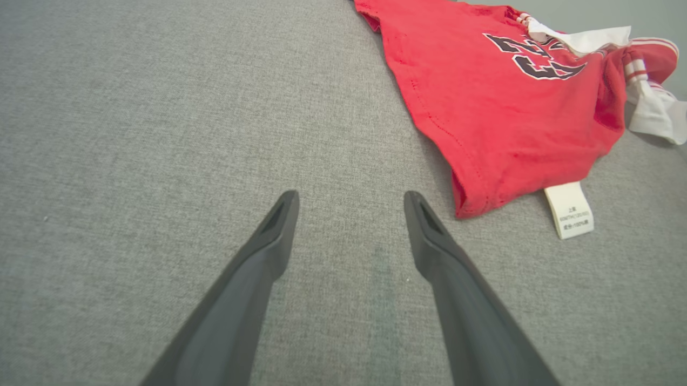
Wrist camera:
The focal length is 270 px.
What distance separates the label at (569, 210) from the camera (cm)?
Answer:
15.4
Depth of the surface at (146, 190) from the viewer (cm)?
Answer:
12.6
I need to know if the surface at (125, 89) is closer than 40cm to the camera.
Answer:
Yes
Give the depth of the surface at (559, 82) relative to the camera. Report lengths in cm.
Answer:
24.0
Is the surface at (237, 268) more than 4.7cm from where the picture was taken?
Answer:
Yes
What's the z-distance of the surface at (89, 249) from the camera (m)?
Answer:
0.111
